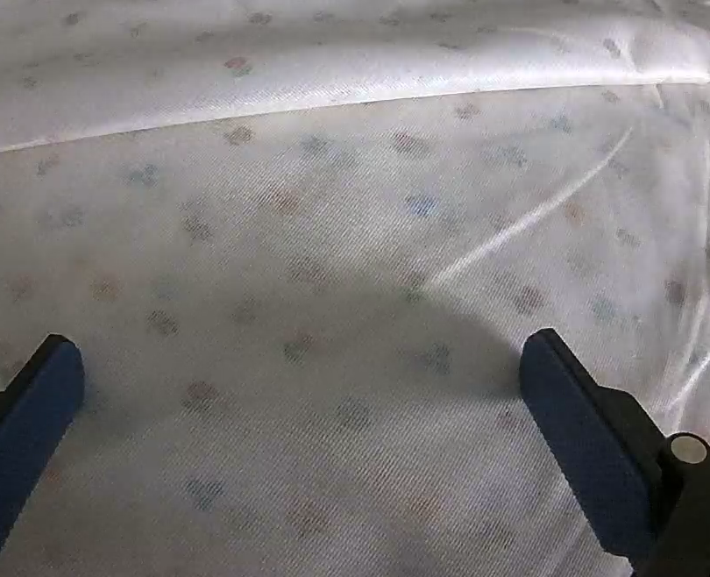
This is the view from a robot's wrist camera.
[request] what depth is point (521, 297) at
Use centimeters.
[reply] 13.1 centimeters, roughly.
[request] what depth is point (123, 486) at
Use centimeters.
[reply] 10.4 centimeters, roughly.
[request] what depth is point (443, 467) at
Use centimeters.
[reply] 11.2 centimeters, roughly.
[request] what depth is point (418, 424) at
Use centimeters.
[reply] 11.6 centimeters, roughly.
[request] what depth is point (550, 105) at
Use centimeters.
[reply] 16.1 centimeters, roughly.
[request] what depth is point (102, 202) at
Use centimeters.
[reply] 13.2 centimeters, roughly.
